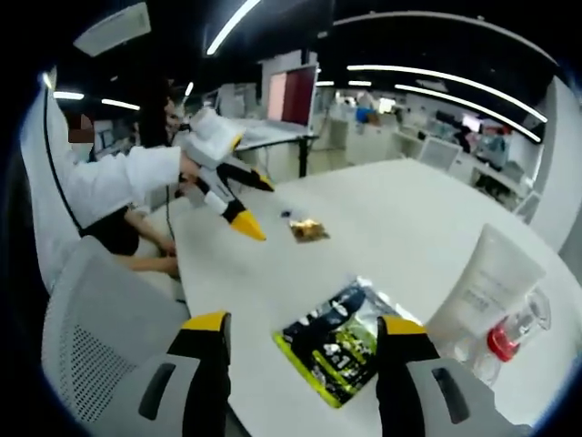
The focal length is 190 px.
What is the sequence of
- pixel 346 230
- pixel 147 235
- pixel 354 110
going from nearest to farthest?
pixel 346 230 → pixel 147 235 → pixel 354 110

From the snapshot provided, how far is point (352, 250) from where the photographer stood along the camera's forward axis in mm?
334

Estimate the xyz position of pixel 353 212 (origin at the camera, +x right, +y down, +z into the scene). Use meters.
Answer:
(0.119, -0.034, 0.441)

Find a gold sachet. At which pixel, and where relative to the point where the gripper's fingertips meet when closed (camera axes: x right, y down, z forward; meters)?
[308, 230], offset (0.001, -0.048, 0.249)

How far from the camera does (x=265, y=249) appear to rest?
33.2 cm

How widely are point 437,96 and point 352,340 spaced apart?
4.896 metres

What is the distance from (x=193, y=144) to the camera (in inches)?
8.34

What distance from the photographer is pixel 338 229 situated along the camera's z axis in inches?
15.10

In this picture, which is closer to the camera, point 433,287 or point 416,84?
point 433,287

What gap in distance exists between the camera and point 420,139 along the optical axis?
1986 millimetres

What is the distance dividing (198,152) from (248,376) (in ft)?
0.934

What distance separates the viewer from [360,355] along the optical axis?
0.594 ft

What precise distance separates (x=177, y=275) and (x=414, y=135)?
115.71 inches

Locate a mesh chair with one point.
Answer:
(100, 346)

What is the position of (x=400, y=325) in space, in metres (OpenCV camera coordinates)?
(0.053, 0.054, 0.085)

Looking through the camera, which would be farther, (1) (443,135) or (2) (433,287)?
(1) (443,135)

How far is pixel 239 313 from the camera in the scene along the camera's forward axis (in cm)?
22.9

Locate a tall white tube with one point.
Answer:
(485, 287)

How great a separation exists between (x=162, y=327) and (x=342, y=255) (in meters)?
0.307

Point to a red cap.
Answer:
(504, 340)

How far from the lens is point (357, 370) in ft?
0.542
